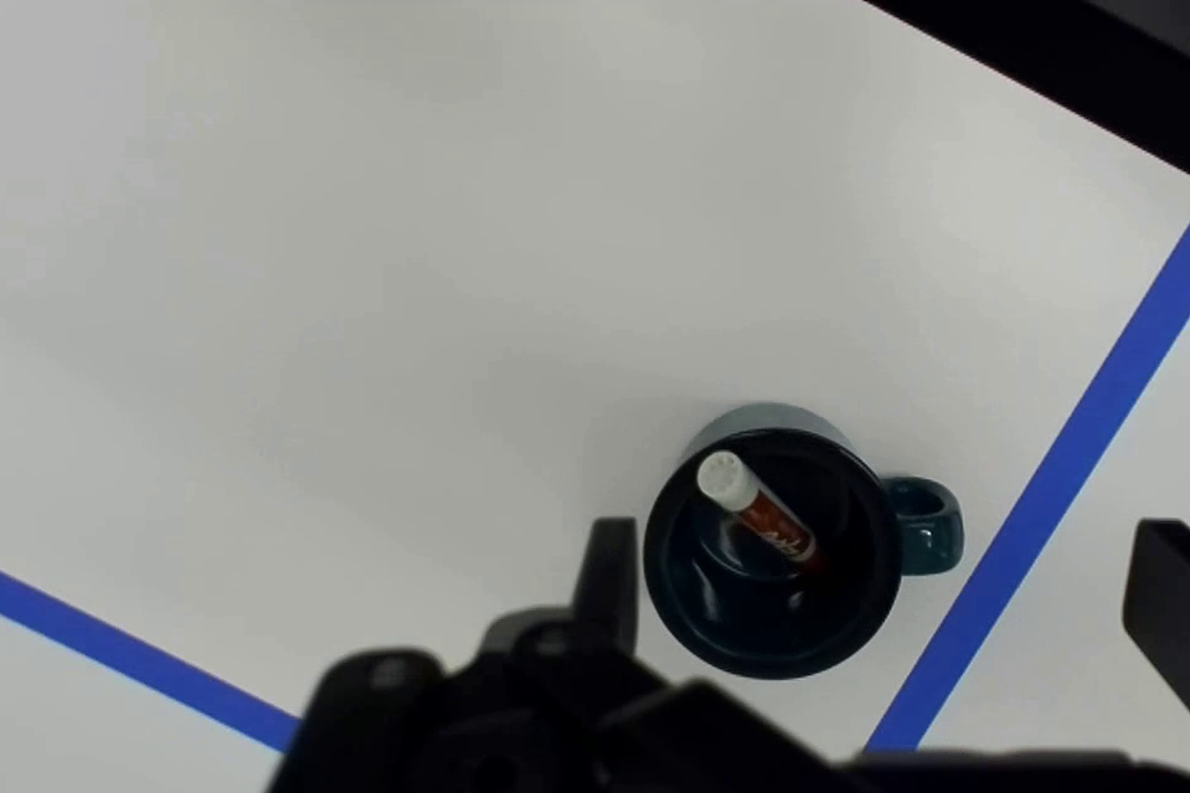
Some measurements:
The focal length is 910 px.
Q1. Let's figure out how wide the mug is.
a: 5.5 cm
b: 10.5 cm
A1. b: 10.5 cm

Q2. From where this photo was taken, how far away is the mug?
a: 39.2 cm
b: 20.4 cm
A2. a: 39.2 cm

